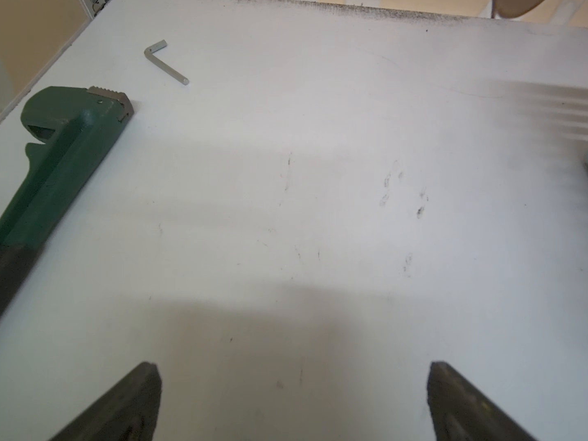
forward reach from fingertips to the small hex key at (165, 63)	0.227 m
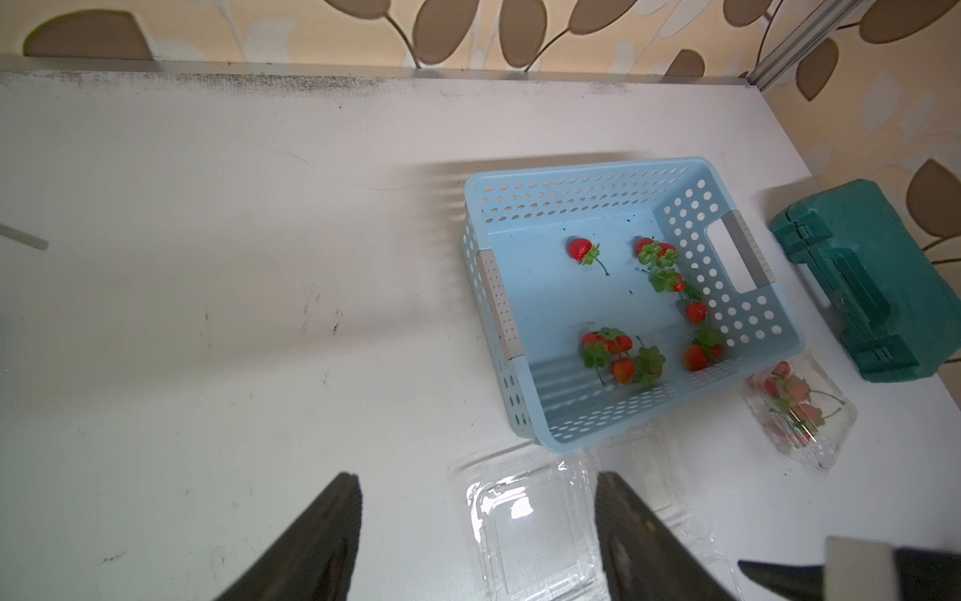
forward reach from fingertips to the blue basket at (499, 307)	0.157 m
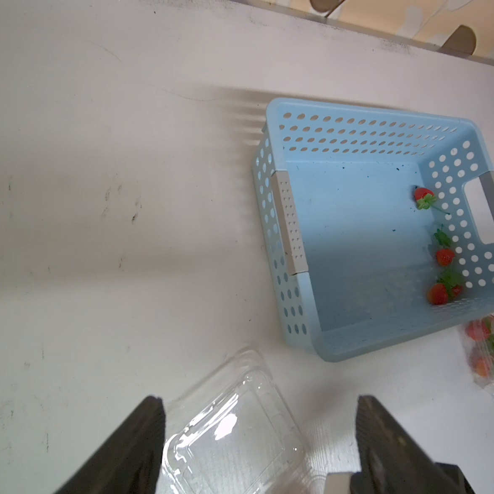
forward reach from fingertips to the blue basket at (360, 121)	0.264 m
